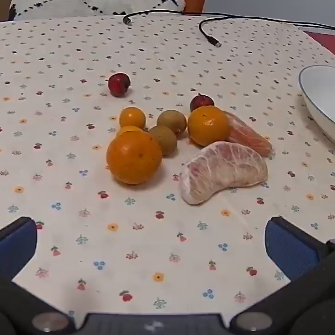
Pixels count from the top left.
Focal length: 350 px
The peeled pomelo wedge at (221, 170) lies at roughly 28.7 cm from the camera.
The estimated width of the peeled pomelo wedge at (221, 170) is 4.1 cm.
